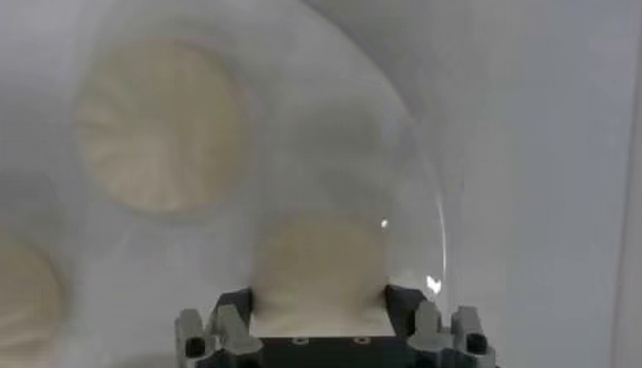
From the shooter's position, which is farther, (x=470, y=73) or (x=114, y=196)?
(x=470, y=73)

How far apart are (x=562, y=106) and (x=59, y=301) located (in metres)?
0.334

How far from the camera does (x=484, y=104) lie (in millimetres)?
285

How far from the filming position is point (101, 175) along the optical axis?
206mm

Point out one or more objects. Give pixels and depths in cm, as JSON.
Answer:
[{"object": "plate", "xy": [409, 187], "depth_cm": 24.7}]

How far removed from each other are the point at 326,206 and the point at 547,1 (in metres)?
0.210

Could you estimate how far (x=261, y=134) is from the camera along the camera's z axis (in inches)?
9.12

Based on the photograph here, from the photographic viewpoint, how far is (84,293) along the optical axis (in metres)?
0.206

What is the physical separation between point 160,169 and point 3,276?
88 mm

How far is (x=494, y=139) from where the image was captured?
0.289m

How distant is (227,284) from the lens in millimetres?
231

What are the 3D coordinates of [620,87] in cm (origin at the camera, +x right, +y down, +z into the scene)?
(21.9, -7.0, 32.4)

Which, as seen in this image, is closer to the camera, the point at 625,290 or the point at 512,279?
the point at 512,279

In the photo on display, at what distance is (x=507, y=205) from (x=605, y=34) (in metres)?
0.144

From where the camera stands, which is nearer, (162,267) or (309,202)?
(162,267)

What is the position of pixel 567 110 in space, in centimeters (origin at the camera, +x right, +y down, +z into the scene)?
(17.3, -5.1, 30.9)

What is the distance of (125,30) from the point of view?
19.9 centimetres

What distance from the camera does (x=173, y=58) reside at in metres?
0.210
